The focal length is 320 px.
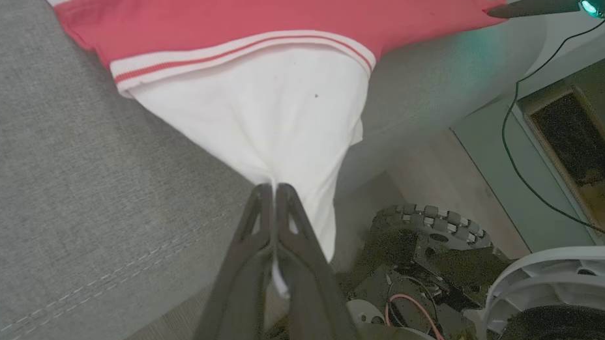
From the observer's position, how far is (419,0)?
297mm

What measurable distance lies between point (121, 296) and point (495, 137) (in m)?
0.898

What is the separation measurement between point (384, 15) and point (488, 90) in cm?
23.4

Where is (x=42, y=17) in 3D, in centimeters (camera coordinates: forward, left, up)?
(14.8, 13.4, 7.9)

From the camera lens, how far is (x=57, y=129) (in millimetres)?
145

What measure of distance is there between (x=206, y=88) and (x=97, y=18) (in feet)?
0.251

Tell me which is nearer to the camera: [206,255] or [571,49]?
[206,255]

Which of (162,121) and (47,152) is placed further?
(162,121)

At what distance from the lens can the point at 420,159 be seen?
80.7 cm

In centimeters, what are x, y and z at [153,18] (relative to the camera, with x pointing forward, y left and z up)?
(16.5, 8.1, 8.3)

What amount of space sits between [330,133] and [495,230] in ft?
2.946

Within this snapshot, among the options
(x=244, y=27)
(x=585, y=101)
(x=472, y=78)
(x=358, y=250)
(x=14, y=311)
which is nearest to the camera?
(x=14, y=311)

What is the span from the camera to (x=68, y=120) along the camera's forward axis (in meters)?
0.148

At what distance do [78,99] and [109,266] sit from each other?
0.087 m

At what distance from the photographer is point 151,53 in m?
0.152

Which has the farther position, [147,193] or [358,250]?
[358,250]

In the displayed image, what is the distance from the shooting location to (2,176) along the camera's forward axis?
0.130m

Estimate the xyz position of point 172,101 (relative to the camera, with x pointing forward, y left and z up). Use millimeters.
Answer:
(138, 58, 31)

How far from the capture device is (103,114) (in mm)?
157

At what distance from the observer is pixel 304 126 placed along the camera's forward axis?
0.435 ft

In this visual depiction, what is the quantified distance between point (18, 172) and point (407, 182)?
72.8 centimetres

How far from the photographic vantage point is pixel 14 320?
12.9 centimetres

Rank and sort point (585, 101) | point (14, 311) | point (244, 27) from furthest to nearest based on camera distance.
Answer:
point (585, 101) → point (244, 27) → point (14, 311)
